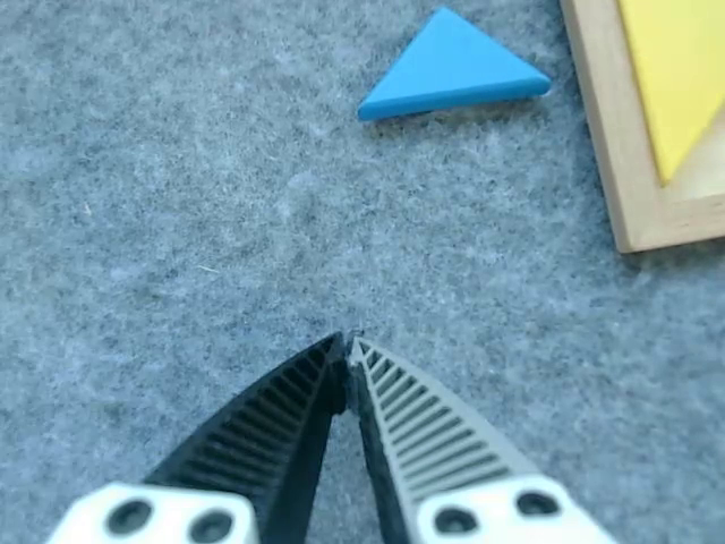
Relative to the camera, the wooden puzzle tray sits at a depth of 119 mm.
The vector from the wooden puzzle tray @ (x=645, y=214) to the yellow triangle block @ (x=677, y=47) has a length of 40 mm.
